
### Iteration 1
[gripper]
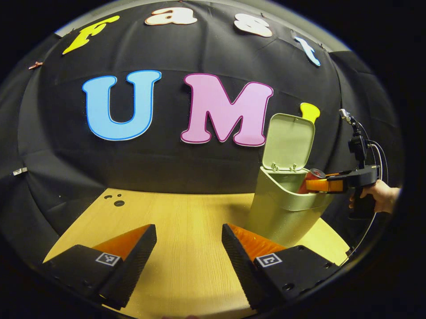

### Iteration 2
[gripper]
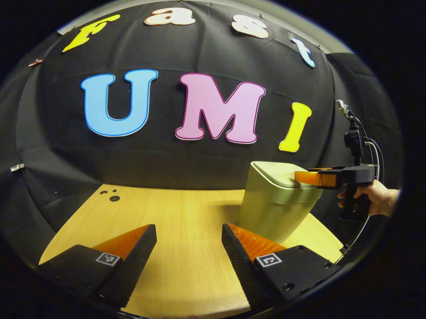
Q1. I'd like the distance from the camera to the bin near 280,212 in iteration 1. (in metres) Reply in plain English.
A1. The range from the camera to the bin near 280,212 in iteration 1 is 0.278 m.


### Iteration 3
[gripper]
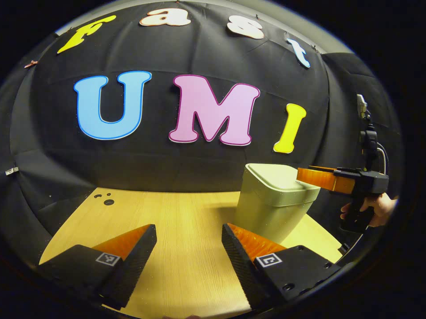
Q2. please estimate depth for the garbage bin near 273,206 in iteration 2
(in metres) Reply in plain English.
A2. The garbage bin near 273,206 in iteration 2 has a depth from the camera of 0.299 m.

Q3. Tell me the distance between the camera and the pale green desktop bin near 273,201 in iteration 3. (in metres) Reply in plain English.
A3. The range from the camera to the pale green desktop bin near 273,201 in iteration 3 is 0.286 m.

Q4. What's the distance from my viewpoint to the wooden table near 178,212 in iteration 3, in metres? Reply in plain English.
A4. The z-distance from the camera to the wooden table near 178,212 in iteration 3 is 0.535 m.

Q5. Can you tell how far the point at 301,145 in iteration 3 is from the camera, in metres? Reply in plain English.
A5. The point at 301,145 in iteration 3 sits 0.696 m from the camera.

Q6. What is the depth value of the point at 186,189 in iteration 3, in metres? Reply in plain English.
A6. The point at 186,189 in iteration 3 is at a depth of 0.644 m.

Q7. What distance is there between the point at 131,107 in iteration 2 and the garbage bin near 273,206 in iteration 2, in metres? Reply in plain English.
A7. A string stretched from the point at 131,107 in iteration 2 to the garbage bin near 273,206 in iteration 2 would measure 0.559 m.

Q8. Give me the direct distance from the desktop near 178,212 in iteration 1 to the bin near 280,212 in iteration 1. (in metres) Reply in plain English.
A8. The distance separating the desktop near 178,212 in iteration 1 and the bin near 280,212 in iteration 1 is roughly 0.407 m.

